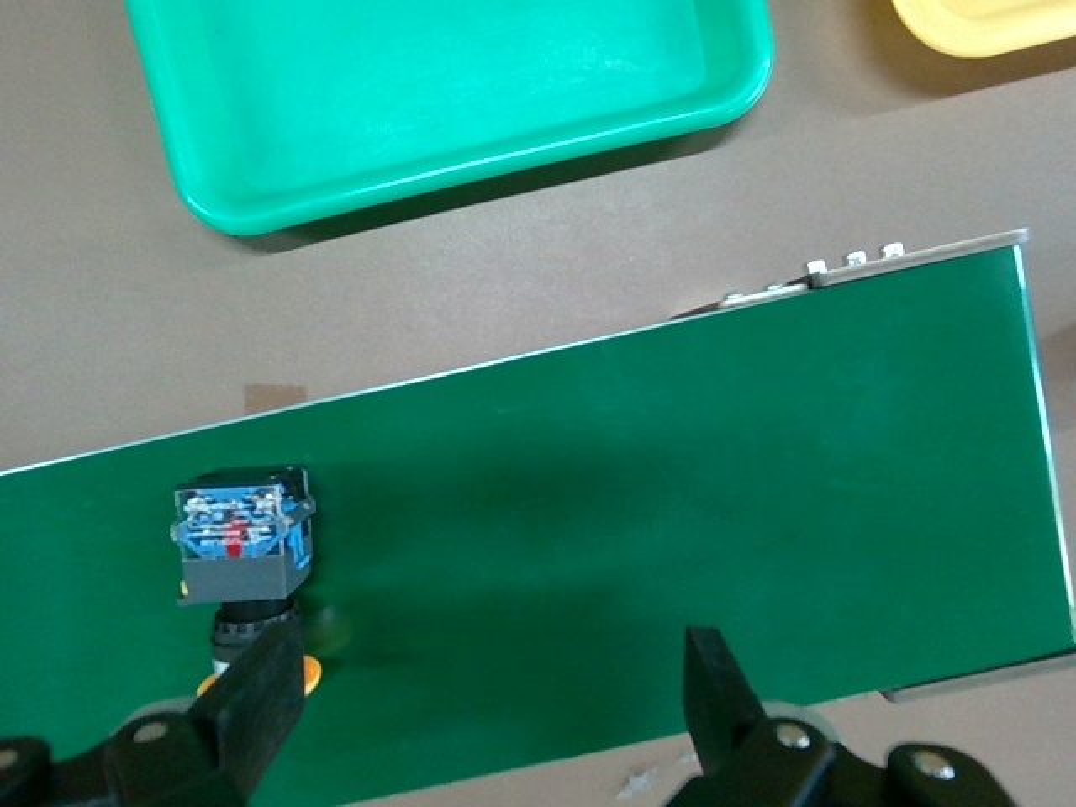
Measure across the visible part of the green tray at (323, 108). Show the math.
Real span ≈ 23.7 cm
Edge pixels: (158, 117), (733, 117)
Span in pixels = 733 - 158 = 575 px
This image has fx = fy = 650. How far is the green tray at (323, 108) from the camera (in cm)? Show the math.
Depth = focal length · real span / span in pixels = 650 · 23.7 / 575 = 26.8 cm
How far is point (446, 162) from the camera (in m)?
0.27
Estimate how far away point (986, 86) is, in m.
0.28
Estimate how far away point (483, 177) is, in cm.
26.8
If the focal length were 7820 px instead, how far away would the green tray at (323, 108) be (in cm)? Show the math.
Depth = focal length · real span / span in pixels = 7820 · 23.7 / 575 = 322.3 cm
